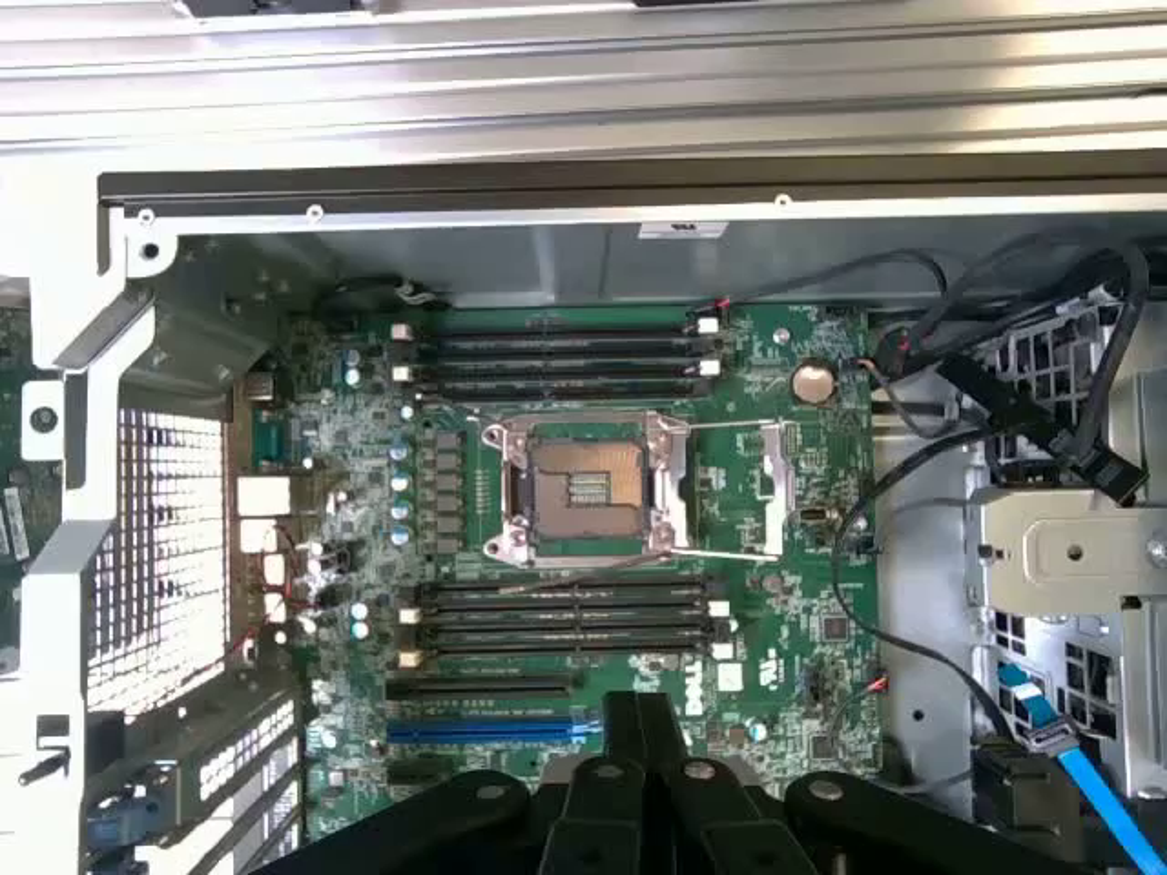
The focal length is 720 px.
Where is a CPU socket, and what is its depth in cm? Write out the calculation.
Position in the image: (589, 478)
Edges: (502, 490), (677, 490)
Size in pixels = 677 - 502 = 175 px
Actual size ≈ 8.6 cm
Depth = focal length × actual size / size in pixels = 720 × 8.6 / 175 = 35.4 cm
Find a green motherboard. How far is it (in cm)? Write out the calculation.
Position in the image: (557, 509)
Edges: (297, 578), (831, 529)
Size in pixels = √((831 - 297)² + (578 - 529)²) = 536 px
Actual size ≈ 26.7 cm
Depth = focal length × actual size / size in pixels = 720 × 26.7 / 536 = 35.9 cm
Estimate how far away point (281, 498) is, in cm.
33.0
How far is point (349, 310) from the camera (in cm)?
35.5
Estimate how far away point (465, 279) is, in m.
0.325
